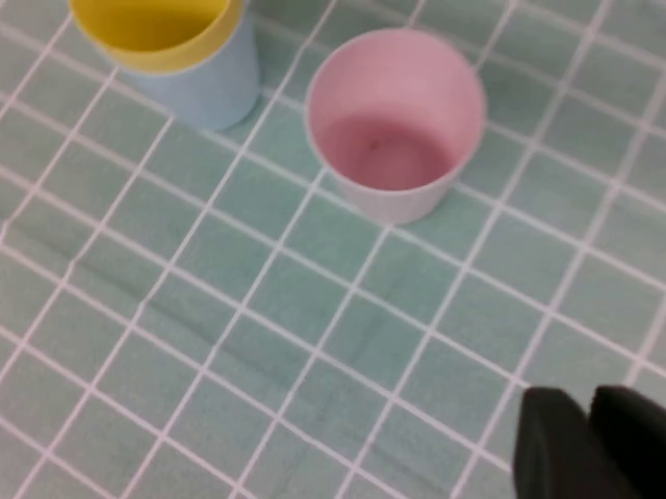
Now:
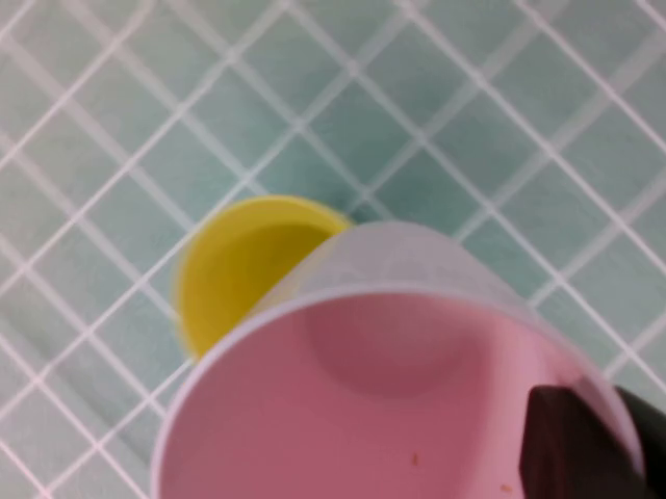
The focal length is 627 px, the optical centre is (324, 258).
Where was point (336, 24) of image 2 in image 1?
out of view
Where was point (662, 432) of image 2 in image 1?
on the gripper
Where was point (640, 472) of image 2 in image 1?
on the gripper
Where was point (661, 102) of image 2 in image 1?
out of view
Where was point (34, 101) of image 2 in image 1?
out of view
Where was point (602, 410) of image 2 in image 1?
on the gripper
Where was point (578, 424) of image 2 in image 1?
on the gripper
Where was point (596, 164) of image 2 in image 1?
out of view
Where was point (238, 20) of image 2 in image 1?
out of view
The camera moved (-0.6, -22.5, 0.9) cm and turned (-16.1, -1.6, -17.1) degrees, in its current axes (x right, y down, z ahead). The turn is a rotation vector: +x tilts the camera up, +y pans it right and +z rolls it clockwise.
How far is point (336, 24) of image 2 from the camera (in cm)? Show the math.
Same point in image 1: out of view, so can't triangulate
Estimated depth ≈ 34.2 cm
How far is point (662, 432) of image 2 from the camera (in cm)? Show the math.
Same point in image 1: it moves with the camera, so can't triangulate
Estimated depth ≈ 9.2 cm
